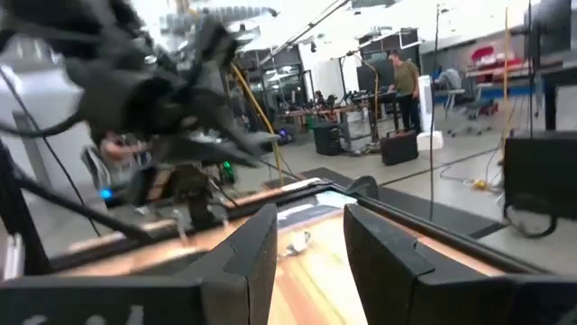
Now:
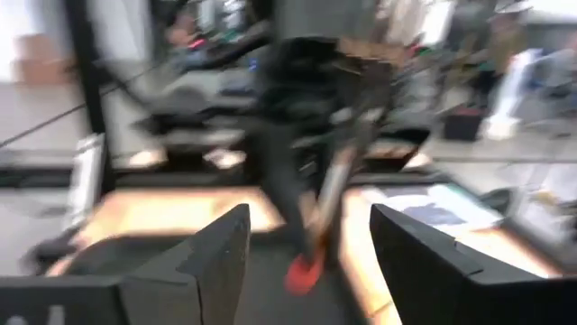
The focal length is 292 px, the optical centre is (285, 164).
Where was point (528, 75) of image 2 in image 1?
[434, 93]
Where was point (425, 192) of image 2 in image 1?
[315, 200]
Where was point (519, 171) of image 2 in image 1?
[457, 171]
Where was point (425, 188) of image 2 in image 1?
[313, 197]
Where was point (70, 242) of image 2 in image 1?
out of view
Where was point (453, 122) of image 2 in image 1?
[390, 147]
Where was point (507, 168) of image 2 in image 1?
[446, 172]
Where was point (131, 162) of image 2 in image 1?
[63, 250]
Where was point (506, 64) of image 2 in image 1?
[413, 90]
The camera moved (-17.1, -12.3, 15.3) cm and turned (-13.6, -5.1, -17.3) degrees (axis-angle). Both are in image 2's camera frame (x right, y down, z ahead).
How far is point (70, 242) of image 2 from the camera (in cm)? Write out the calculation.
Match in image 1: out of view, so can't triangulate
Depth by eye ~ 41.4 cm
